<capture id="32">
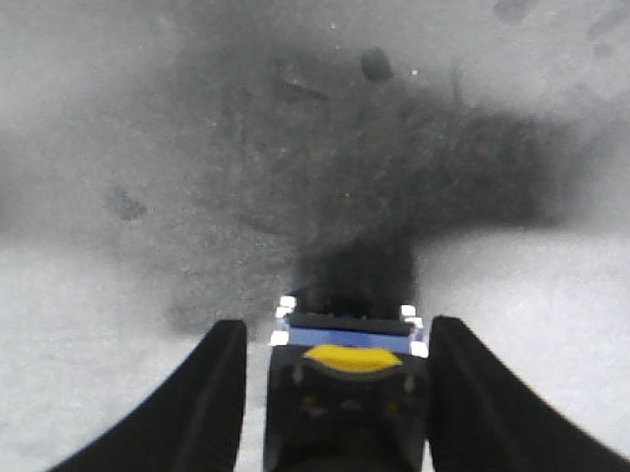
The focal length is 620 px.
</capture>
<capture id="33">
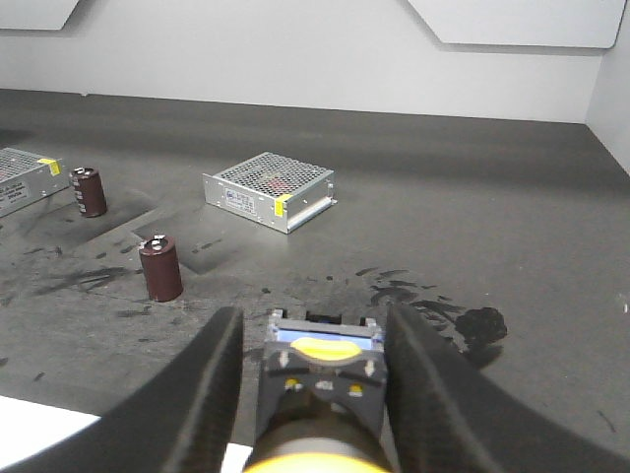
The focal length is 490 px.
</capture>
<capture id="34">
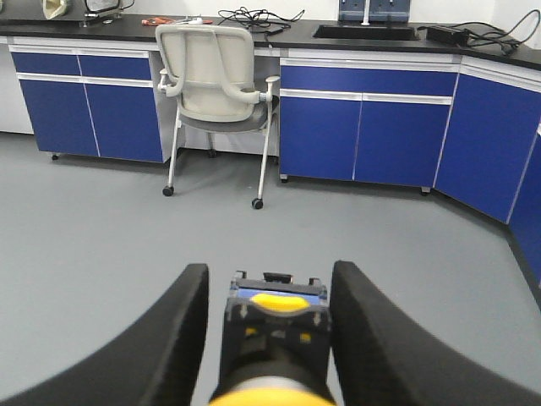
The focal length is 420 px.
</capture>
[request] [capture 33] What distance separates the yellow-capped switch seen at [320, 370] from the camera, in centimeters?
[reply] Depth: 10.6 cm.
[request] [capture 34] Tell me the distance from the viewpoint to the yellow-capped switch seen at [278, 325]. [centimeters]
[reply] The depth is 9.8 cm.
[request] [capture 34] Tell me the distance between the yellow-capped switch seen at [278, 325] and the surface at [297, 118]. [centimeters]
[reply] 202.5 cm or so.
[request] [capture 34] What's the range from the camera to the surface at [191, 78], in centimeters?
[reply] 187.0 cm from the camera.
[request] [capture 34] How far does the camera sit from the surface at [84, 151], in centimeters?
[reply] It's 244.6 cm away.
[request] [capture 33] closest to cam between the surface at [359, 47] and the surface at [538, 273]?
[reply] The surface at [538, 273] sits closer.
